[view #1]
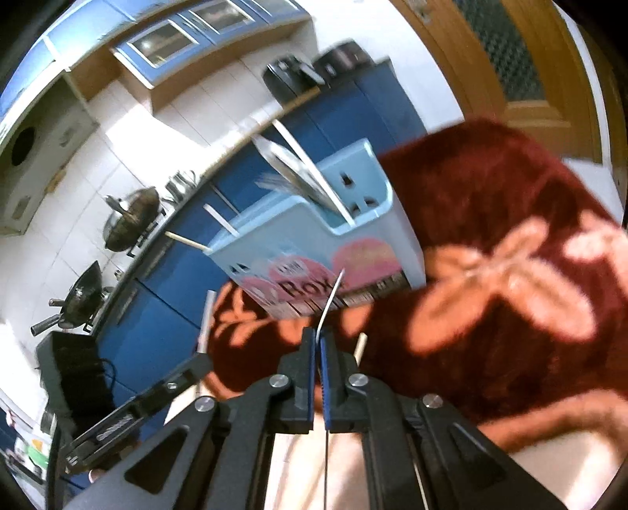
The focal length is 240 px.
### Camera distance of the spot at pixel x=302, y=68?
The camera sees the spot at pixel x=302, y=68 at a depth of 84.7 centimetres.

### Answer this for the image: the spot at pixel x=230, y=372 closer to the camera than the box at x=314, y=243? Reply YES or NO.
NO

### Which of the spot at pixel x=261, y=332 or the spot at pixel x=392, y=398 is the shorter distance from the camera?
Of the spot at pixel x=392, y=398 and the spot at pixel x=261, y=332, the one nearer the lens is the spot at pixel x=392, y=398.

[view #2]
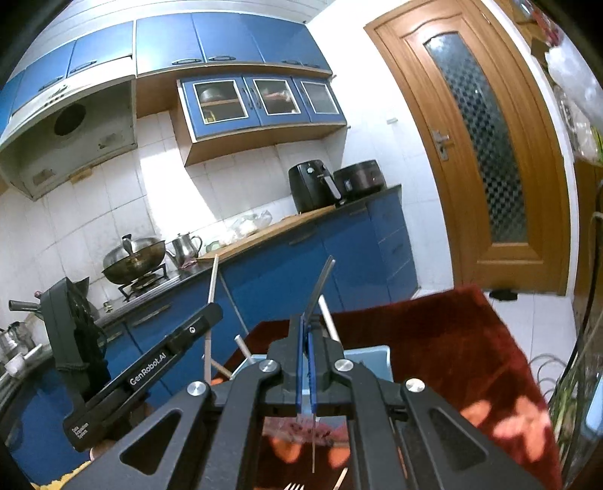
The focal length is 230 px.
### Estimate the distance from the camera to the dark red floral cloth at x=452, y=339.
The camera is separated from the dark red floral cloth at x=452, y=339 by 30.3 centimetres.

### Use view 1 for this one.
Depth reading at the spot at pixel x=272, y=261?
The depth at the spot at pixel x=272, y=261 is 20.5 centimetres.

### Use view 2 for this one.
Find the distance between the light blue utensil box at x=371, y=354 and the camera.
From the look of it, the light blue utensil box at x=371, y=354 is 23.5 centimetres from the camera.

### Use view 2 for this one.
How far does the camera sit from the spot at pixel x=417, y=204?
The spot at pixel x=417, y=204 lies at roughly 134.3 centimetres from the camera.

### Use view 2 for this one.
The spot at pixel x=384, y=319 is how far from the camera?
The distance between the camera and the spot at pixel x=384, y=319 comes out to 44.8 centimetres.

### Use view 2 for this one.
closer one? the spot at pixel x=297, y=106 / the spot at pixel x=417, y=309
Between the spot at pixel x=417, y=309 and the spot at pixel x=297, y=106, the nearer to the camera turns out to be the spot at pixel x=417, y=309.

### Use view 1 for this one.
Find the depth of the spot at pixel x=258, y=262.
The camera sees the spot at pixel x=258, y=262 at a depth of 21.3 centimetres.

